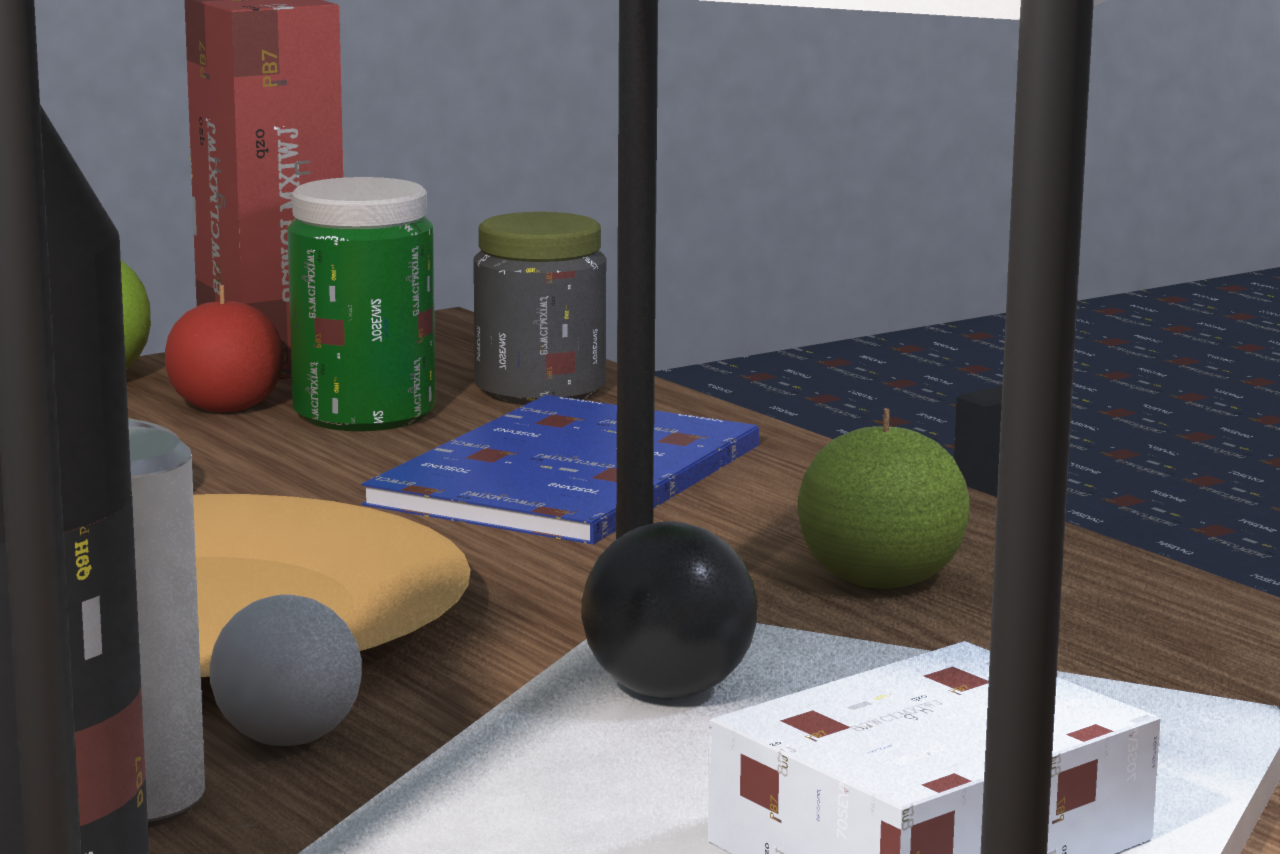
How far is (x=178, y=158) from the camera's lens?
4.184 meters

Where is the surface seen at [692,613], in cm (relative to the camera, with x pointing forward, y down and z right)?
(96.7, 6.8, 1.9)

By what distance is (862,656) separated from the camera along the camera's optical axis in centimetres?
104.7

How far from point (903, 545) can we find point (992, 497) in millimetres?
177

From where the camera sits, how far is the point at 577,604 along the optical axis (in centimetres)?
114.8

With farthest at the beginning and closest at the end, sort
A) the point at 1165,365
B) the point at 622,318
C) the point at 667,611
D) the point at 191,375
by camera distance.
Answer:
1. the point at 1165,365
2. the point at 191,375
3. the point at 622,318
4. the point at 667,611

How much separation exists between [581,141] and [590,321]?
3189 mm

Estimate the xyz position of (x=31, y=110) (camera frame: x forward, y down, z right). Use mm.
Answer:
(679, -81, -157)

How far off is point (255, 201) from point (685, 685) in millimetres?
588

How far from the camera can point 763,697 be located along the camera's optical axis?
1004mm

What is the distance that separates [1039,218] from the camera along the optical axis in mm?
568

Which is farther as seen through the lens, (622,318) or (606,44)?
(606,44)

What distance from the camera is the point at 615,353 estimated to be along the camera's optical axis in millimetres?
4759

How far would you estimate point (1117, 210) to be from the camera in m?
5.393

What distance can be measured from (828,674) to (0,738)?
376 millimetres

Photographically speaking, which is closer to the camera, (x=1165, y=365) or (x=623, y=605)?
(x=623, y=605)

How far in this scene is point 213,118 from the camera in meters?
1.485

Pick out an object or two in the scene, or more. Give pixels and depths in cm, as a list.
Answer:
- ball (669, 610): 96.6 cm
